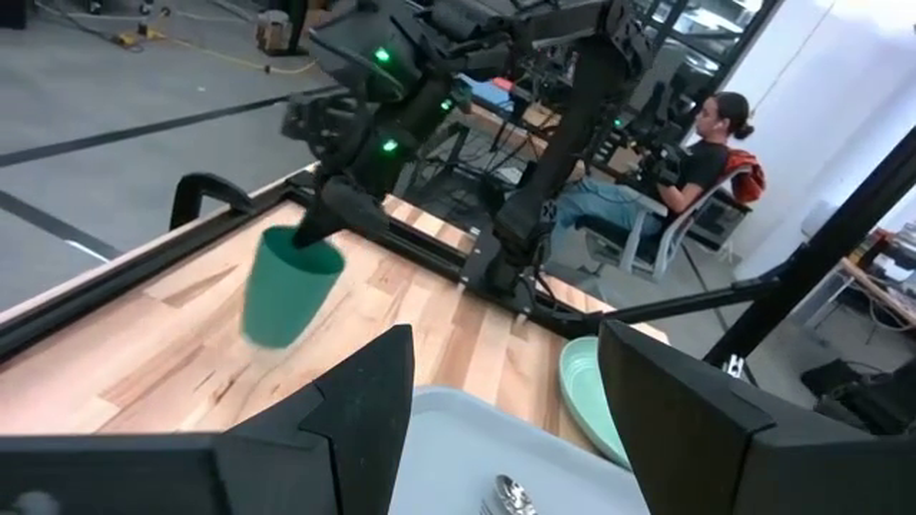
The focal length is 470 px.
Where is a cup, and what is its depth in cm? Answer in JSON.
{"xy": [294, 276], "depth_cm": 41.6}
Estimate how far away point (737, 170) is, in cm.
223.3
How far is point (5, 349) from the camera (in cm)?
36.9
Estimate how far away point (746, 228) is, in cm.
463.2
